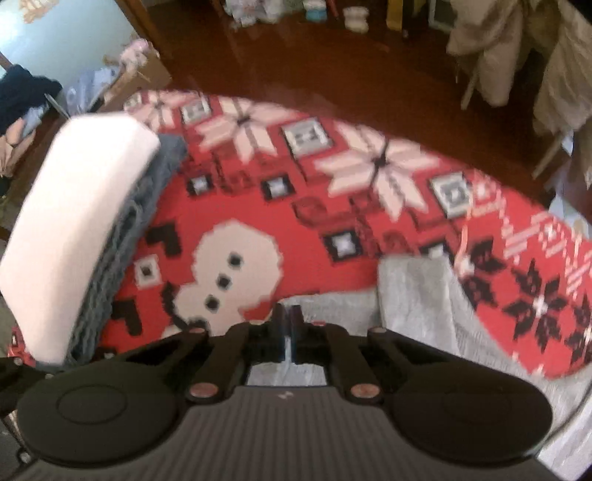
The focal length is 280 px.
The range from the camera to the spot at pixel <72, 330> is 161 mm.
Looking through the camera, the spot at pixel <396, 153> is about 200 mm away.
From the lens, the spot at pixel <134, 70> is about 1003 mm away.
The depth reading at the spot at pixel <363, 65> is 973 mm.
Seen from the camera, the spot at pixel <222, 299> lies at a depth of 188 mm.
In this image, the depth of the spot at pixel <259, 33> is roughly 1241 mm.
